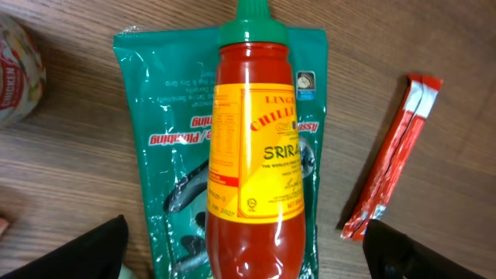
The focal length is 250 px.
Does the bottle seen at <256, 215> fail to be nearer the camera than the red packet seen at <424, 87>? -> no
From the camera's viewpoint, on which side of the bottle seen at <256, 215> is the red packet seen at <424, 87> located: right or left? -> right
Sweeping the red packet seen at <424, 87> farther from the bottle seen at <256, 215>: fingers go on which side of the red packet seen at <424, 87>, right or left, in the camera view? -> left
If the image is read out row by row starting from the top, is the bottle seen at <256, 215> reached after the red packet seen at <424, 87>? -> yes
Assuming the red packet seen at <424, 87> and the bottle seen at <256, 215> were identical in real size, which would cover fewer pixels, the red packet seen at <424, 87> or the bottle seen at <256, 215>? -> the red packet
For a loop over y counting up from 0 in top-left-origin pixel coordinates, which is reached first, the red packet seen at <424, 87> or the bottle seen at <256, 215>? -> the red packet
